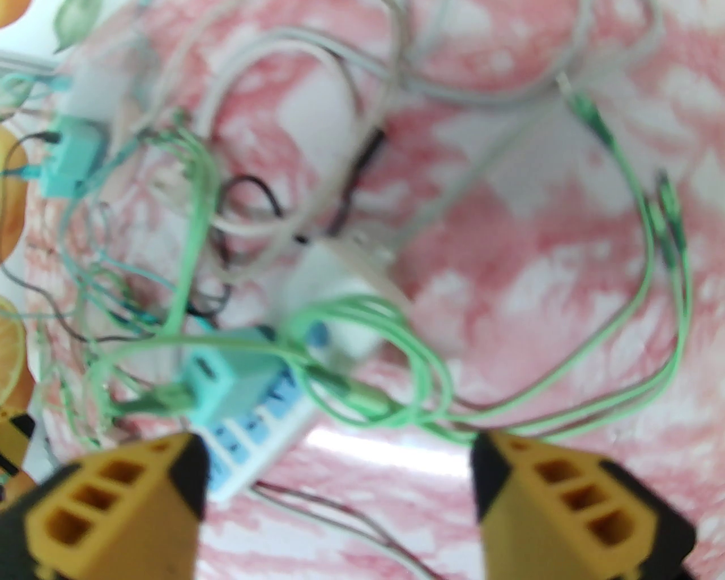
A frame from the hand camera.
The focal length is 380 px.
finger alignment to the power strip at x=336, y=268 = Left by 0.4 centimetres, up by 1.2 centimetres.
finger alignment to the teal boxy adapter at x=74, y=158 = Left by 20.8 centimetres, up by 6.2 centimetres.
jaw tips to the teal boxy adapter at x=74, y=158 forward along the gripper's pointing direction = 18.4 centimetres.
gripper tip distance to the teal cube-shaped charger plug at x=227, y=381 = 6.5 centimetres.
measured depth of the power strip at x=336, y=268 = 16.3 centimetres.
